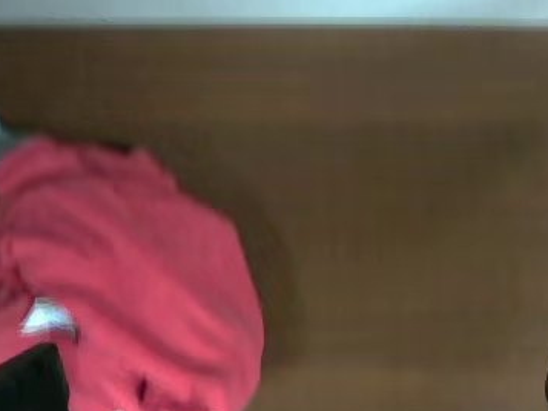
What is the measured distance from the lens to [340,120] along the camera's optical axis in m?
0.59

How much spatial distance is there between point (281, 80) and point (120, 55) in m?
0.21

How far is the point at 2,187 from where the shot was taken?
0.48 m

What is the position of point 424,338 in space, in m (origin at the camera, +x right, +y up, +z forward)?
(0.150, -0.132, 0.488)

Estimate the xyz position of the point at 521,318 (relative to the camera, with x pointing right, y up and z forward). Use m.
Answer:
(0.250, -0.114, 0.487)

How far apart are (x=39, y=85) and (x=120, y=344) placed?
1.279 feet

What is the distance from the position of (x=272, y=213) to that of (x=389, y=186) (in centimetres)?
13.4

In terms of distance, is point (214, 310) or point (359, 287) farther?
point (359, 287)

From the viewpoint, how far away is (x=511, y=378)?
1.533ft

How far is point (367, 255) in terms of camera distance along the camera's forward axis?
524mm

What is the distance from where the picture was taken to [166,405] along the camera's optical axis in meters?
0.41

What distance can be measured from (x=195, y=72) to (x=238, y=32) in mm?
81

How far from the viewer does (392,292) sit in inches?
19.99

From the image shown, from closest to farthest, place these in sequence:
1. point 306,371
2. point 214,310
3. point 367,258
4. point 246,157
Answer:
1. point 214,310
2. point 306,371
3. point 367,258
4. point 246,157

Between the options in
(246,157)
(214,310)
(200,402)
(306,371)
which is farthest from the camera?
(246,157)

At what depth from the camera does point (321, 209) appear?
54.7 centimetres

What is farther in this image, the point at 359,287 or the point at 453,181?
the point at 453,181

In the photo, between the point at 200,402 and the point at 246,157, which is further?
the point at 246,157

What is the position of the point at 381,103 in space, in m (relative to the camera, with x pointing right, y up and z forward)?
(0.131, 0.124, 0.593)

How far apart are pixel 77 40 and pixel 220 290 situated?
407mm

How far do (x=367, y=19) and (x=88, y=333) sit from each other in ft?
1.61

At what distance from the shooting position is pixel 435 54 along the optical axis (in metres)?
0.61

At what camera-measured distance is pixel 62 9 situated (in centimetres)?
65.5
